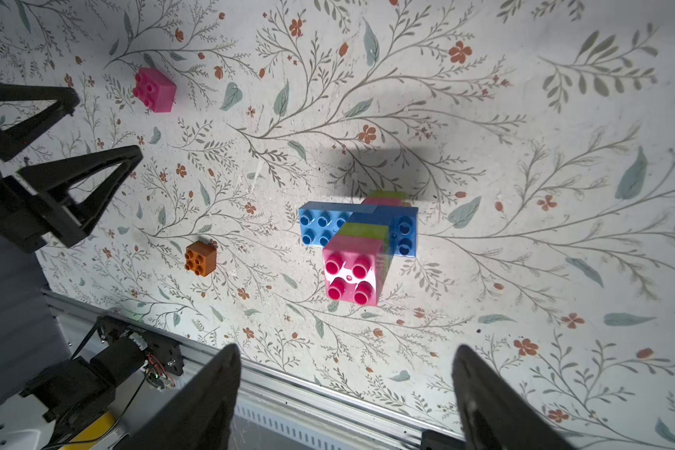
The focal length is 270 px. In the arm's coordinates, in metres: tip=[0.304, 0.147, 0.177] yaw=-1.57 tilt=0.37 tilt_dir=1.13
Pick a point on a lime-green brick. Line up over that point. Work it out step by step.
Lime-green brick: at (398, 194)
Where the gripper would land: (401, 236)
Gap right in the picture: about -0.013 m
Gap up in the picture: about 0.012 m
Picture right, in the arm's axes = (cos(yaw), sin(yaw)) = (cos(-1.57), sin(-1.57)) = (0.001, -1.000)
Picture up, in the arm's axes = (-sin(yaw), cos(yaw)) = (1.000, 0.001)
Move = gap right * picture right + gap up * picture up = -0.013 * (0.001, -1.000) + 0.012 * (1.000, 0.001) = (0.012, 0.013) m
Goal = tip + move = (0.304, 0.147) + (0.012, 0.013) = (0.316, 0.160) m
Distance to move = sqrt(0.012^2 + 0.013^2) = 0.018 m
Already lined up (within 0.02 m)? 0.018 < 0.02, so yes
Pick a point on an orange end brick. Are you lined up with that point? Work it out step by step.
Orange end brick: at (200, 255)
Where the gripper would land: (401, 236)
Gap right in the picture: about -0.258 m
Gap up in the picture: about -0.082 m
Picture right, in the arm's axes = (cos(yaw), sin(yaw)) = (cos(-1.57), sin(-1.57)) = (0.001, -1.000)
Picture up, in the arm's axes = (-sin(yaw), cos(yaw)) = (1.000, 0.001)
Move = gap right * picture right + gap up * picture up = -0.258 * (0.001, -1.000) + (-0.082) * (1.000, 0.001) = (-0.082, 0.258) m
Goal = tip + move = (0.304, 0.147) + (-0.082, 0.258) = (0.222, 0.405) m
Distance to move = sqrt((-0.082)^2 + 0.258^2) = 0.271 m
Lined up (within 0.02 m)? 0.271 >= 0.02, so no
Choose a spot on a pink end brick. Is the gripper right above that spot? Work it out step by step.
Pink end brick: at (155, 89)
Where the gripper would land: (401, 236)
Gap right in the picture: about -0.270 m
Gap up in the picture: about 0.102 m
Picture right, in the arm's axes = (cos(yaw), sin(yaw)) = (cos(-1.57), sin(-1.57)) = (0.001, -1.000)
Picture up, in the arm's axes = (-sin(yaw), cos(yaw)) = (1.000, 0.001)
Move = gap right * picture right + gap up * picture up = -0.270 * (0.001, -1.000) + 0.102 * (1.000, 0.001) = (0.102, 0.270) m
Goal = tip + move = (0.304, 0.147) + (0.102, 0.270) = (0.406, 0.417) m
Distance to move = sqrt(0.102^2 + 0.270^2) = 0.289 m
Lined up (within 0.02 m)? 0.289 >= 0.02, so no
